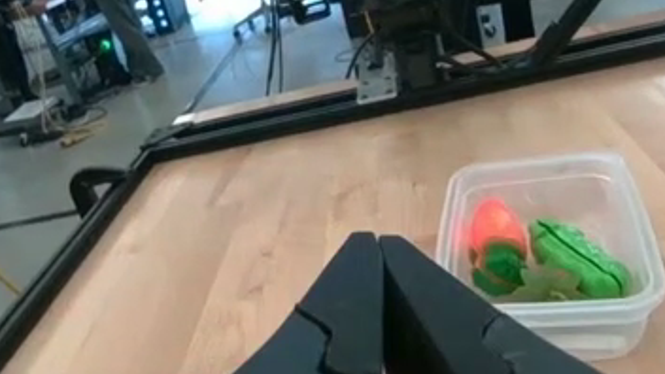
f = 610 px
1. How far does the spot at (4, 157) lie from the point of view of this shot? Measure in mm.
3977 mm
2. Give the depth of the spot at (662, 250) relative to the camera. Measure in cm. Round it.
41 cm
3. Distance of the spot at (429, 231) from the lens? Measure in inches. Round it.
20 in
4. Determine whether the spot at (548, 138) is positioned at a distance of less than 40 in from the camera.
yes
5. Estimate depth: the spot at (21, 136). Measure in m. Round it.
4.26 m
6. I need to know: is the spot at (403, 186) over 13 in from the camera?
yes
